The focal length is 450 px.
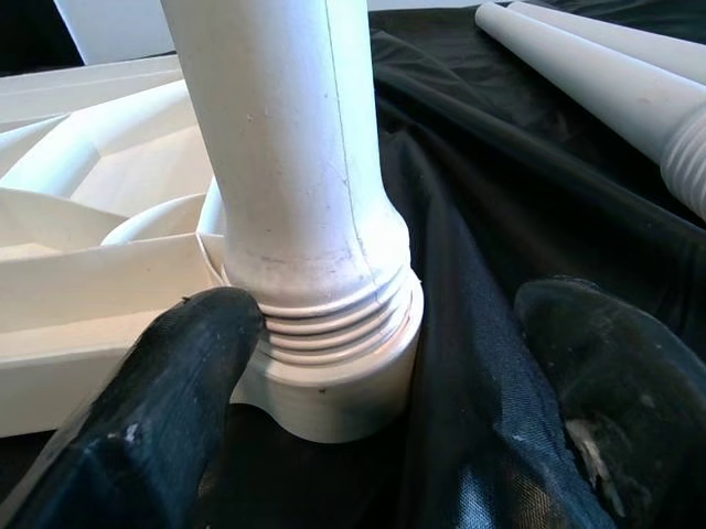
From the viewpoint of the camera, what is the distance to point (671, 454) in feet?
0.196

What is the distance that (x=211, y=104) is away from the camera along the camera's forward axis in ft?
0.254

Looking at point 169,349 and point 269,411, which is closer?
point 169,349

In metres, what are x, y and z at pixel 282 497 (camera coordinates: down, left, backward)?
(0.057, 0.016, -0.107)

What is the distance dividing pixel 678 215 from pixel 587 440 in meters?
0.143

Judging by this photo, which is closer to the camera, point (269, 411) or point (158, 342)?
point (158, 342)

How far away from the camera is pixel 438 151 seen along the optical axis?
0.243 meters

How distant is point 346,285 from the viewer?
0.095 m

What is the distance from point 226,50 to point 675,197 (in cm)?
18.8

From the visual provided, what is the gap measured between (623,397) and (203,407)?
64 millimetres

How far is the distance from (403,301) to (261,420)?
5.3 cm

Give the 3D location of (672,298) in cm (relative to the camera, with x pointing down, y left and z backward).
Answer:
(1.3, -10.3, -14.2)

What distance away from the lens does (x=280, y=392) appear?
10.8 cm

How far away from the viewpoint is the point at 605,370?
0.230ft

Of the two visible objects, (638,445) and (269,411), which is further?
(269,411)

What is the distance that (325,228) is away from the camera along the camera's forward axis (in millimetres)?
89

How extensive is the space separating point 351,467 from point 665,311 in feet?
0.361

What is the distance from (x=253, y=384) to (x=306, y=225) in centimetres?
4.8

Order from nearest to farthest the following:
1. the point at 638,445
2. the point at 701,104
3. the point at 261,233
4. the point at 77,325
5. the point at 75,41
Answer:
the point at 638,445 < the point at 261,233 < the point at 77,325 < the point at 701,104 < the point at 75,41

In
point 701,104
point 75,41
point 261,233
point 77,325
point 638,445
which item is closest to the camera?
point 638,445

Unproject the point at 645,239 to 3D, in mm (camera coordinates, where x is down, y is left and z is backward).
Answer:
(-7, -104, -157)

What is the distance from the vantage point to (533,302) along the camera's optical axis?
9.1cm

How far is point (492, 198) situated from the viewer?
20.4cm
